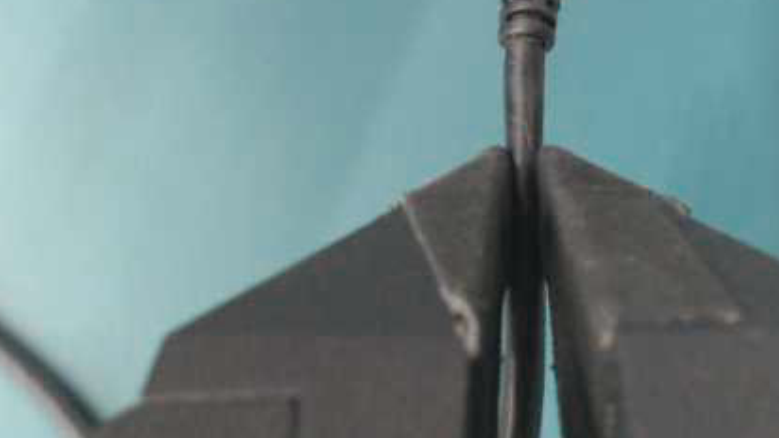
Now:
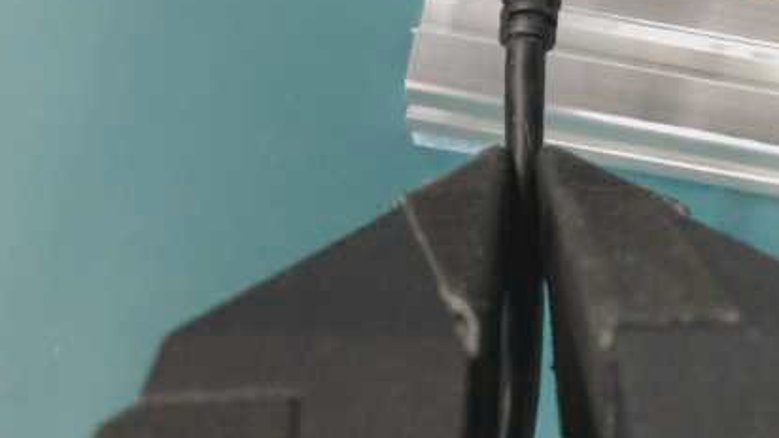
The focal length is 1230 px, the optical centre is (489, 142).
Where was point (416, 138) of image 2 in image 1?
out of view
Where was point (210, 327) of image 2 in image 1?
on the gripper
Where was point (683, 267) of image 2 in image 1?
on the gripper
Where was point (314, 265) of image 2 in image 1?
on the gripper
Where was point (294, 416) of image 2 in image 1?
on the gripper
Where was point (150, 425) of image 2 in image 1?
on the gripper
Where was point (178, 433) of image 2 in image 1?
on the gripper
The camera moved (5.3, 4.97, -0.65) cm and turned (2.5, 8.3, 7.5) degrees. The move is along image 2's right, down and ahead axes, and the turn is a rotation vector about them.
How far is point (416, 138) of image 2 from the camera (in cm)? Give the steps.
Match in image 1: out of view, so can't triangulate
Estimated depth ≈ 23.6 cm
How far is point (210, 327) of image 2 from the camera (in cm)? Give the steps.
Match in image 1: it moves with the camera, so can't triangulate
Estimated depth ≈ 9.7 cm
